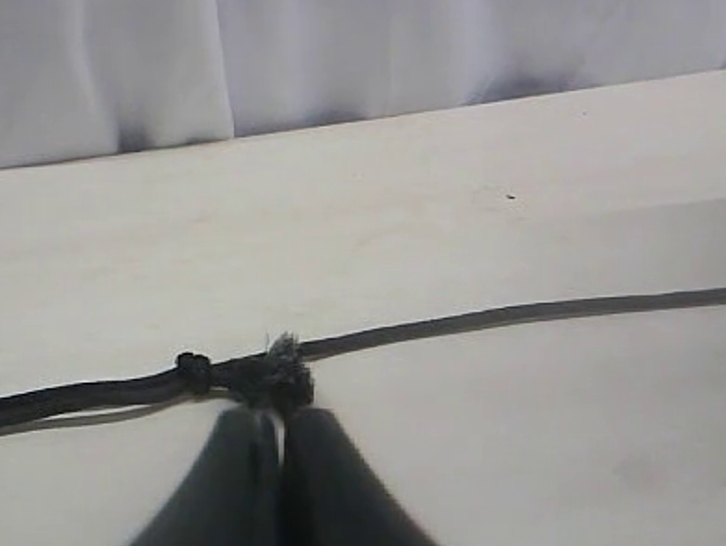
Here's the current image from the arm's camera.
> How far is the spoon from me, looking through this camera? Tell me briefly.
I don't see the spoon anywhere in the frame.
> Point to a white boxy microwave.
I can't answer that: there isn't a white boxy microwave in the photo.
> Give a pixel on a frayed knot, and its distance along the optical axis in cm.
<281, 366>, 43.7 cm
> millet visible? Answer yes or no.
no
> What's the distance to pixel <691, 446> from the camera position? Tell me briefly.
I'd estimate 39.1 cm.
